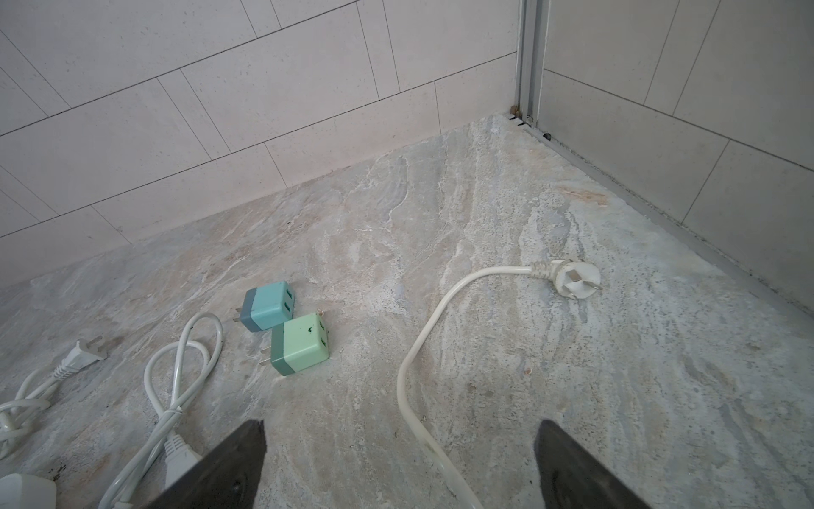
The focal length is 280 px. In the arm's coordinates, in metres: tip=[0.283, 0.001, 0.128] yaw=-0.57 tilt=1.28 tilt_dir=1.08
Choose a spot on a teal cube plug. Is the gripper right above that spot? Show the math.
Teal cube plug: pixel (267, 310)
Where the gripper would land: (439, 508)
Gap right in the image ≈ -0.153 m
Gap up in the image ≈ 0.153 m
Image right, in the arm's axes = (cos(yaw), sin(yaw)) = (cos(-0.57), sin(-0.57)) = (0.842, -0.540)
Image up, in the arm's axes = (-sin(yaw), cos(yaw)) = (0.540, 0.842)
Move = gap right · image right + gap up · image up = -0.153 · (0.842, -0.540) + 0.153 · (0.540, 0.842) = (-0.046, 0.211) m
Goal = tip + move = (0.283, 0.001) + (-0.046, 0.211) = (0.237, 0.212) m
Distance to move = √((-0.046)² + 0.211²) = 0.216 m
Lined up (within 0.02 m)? 0.216 ≥ 0.02, so no
